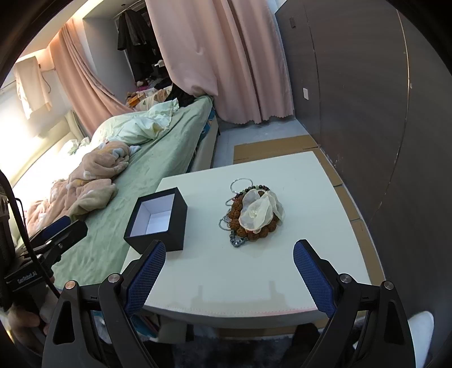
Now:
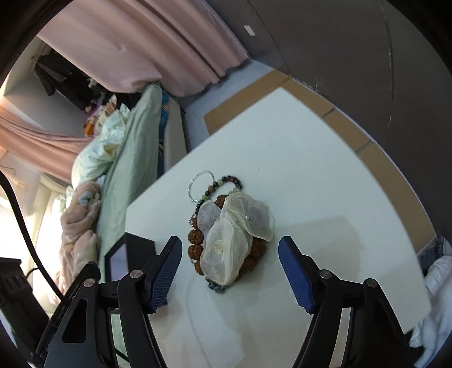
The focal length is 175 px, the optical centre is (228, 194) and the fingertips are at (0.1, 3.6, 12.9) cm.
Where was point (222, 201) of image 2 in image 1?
[262, 193]
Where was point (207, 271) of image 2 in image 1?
[243, 223]
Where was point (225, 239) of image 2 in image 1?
[260, 210]
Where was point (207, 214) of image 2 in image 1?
[252, 196]
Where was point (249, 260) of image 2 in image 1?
[266, 228]
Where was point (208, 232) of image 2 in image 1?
[249, 204]
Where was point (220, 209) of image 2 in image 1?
[260, 196]
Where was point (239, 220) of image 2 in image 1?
[272, 203]
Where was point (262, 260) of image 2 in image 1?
[271, 234]
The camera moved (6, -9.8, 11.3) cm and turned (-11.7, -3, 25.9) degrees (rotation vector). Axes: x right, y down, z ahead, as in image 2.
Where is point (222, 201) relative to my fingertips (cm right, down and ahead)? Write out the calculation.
Same point in image 1: (262, 193)
Lens distortion: small
Corrected for the turn = (262, 193) rotated by (11.7, 3, -25.9) degrees = (260, 140)
Shift in y = 140 - 201 = -61 px
Pixels from centre = 140 - 194 = -54 px
Depth = (focal length * move down - pixels from centre * move ahead) / shift = (175 * (-9.8) - (-54) * 11.3) / (-61) = (-1715 - (-610.2)) / (-61) = -1104.8 / (-61) = 18.1 cm
Right of the camera = (x - centre x) * depth / focal length = (222 - 228) * 18.1 / 175 = -0.6 cm
Down from the camera = (y - centre y) * depth / focal length = (201 - 194) * 18.1 / 175 = 0.7 cm
Offset = (right, down, depth) - fingertips = (-0.6, 0.7, 18.1) - (0.1, 3.6, 12.9) = (-0.7, -2.9, 5.2) cm
Would closing now pinch that exact spot? no
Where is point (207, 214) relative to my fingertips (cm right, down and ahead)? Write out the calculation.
Same point in image 1: (252, 196)
Lens distortion: small
Corrected for the turn = (252, 196) rotated by (11.7, 3, -25.9) degrees = (252, 148)
Shift in y = 148 - 214 = -66 px
Pixels from centre = 148 - 194 = -46 px
Depth = (focal length * move down - pixels from centre * move ahead) / shift = (175 * (-9.8) - (-46) * 11.3) / (-66) = (-1715 - (-519.8)) / (-66) = -1195.2 / (-66) = 18.1 cm
Right of the camera = (x - centre x) * depth / focal length = (207 - 228) * 18.1 / 175 = -2.2 cm
Down from the camera = (y - centre y) * depth / focal length = (214 - 194) * 18.1 / 175 = 2.1 cm
Offset = (right, down, depth) - fingertips = (-2.2, 2.1, 18.1) - (0.1, 3.6, 12.9) = (-2.3, -1.5, 5.2) cm
Would closing now pinch that exact spot? no
